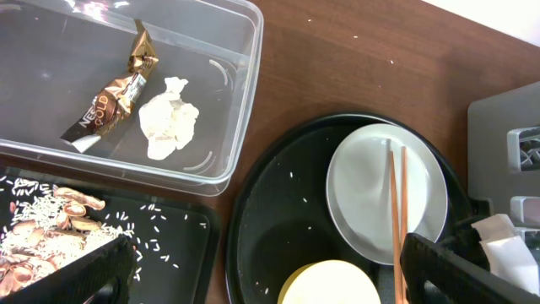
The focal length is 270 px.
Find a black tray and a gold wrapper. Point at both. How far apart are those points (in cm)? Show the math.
Black tray: at (283, 236), depth ≈ 33.9 cm
Gold wrapper: at (113, 102), depth ≈ 29.3 cm
Difference across the image ≈ 24.4 cm
Depth difference = 33.9 - 29.3 = 4.6 cm
Straight-line distance = sqrt(difference across the image^2 + depth difference^2) = sqrt(24.4^2 + 4.6^2) = 24.8 cm
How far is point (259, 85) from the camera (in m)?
0.378
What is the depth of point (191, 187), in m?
0.322
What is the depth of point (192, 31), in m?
0.336
